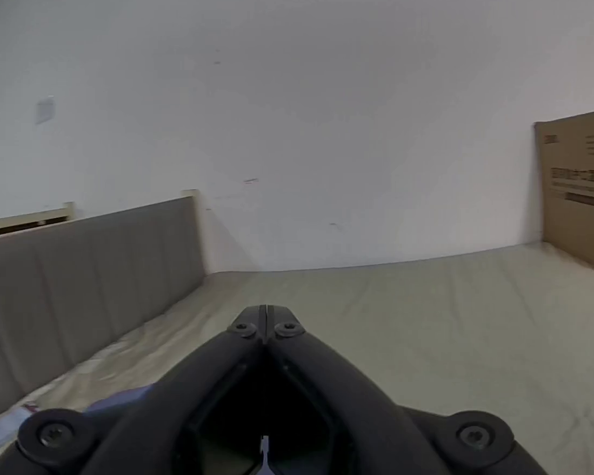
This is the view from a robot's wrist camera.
Between the point at 18,295 and the point at 240,222, the one that lies farther from the camera is the point at 240,222.
Between the point at 32,72 and the point at 330,85, the one that lies farther from the camera is the point at 32,72.
Between the point at 279,49 and the point at 497,310, the one that lies farther from the camera is the point at 279,49.
